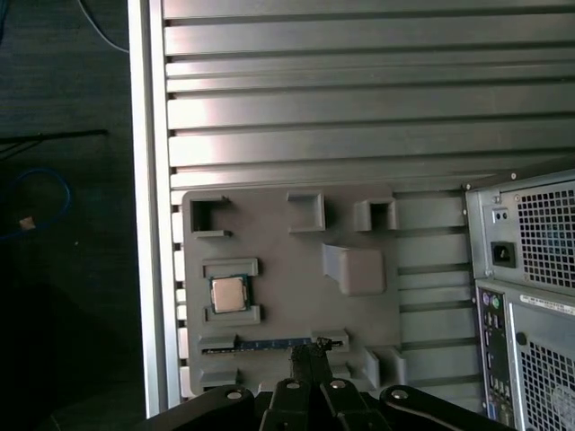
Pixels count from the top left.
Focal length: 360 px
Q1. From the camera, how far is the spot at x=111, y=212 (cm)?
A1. 121.6 cm.

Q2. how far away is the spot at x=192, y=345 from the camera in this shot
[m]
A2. 0.363 m.

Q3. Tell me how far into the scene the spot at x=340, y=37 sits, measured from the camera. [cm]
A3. 38.5 cm.

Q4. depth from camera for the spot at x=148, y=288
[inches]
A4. 14.5 in.

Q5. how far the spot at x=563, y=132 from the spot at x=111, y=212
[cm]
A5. 122.8 cm.

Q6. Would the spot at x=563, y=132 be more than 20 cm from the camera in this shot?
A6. Yes.

